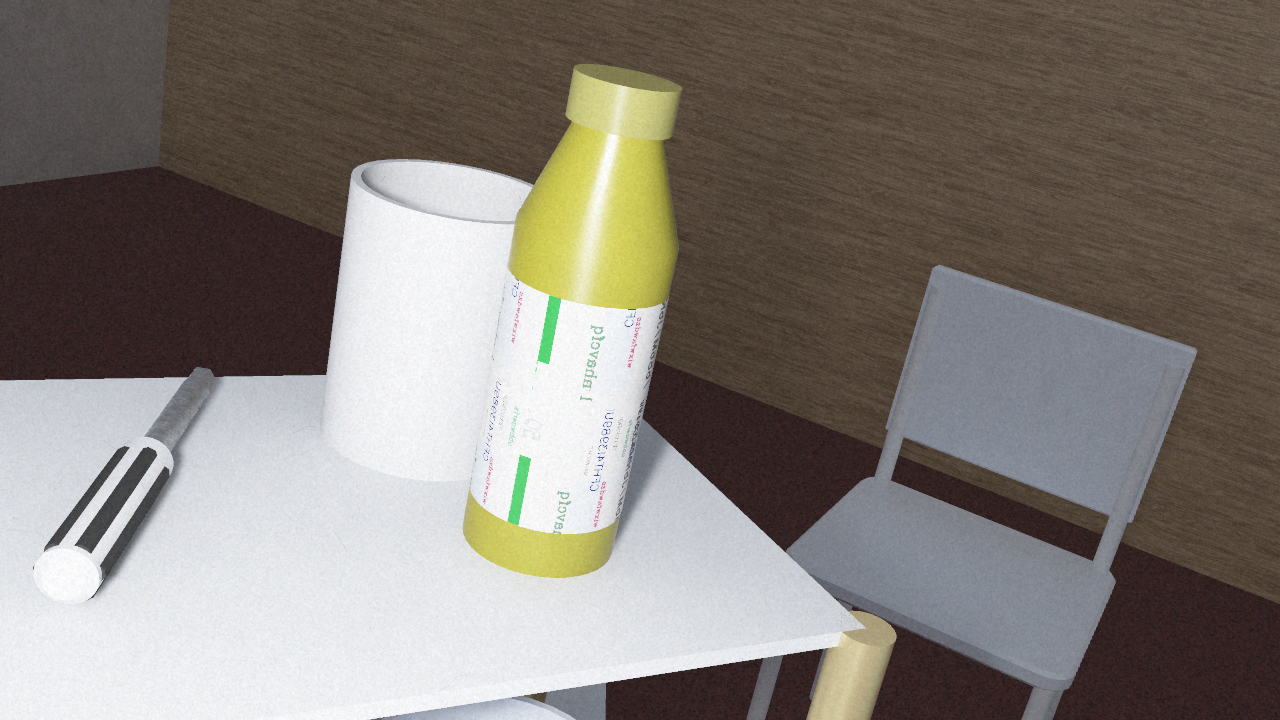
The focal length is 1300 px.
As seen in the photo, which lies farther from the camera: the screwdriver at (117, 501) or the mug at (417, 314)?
the mug
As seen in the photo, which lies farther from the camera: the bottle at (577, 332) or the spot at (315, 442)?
the spot at (315, 442)
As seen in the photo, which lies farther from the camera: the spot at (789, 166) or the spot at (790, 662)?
the spot at (789, 166)
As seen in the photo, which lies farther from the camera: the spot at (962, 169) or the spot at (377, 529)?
the spot at (962, 169)
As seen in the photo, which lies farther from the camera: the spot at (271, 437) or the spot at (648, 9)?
the spot at (648, 9)
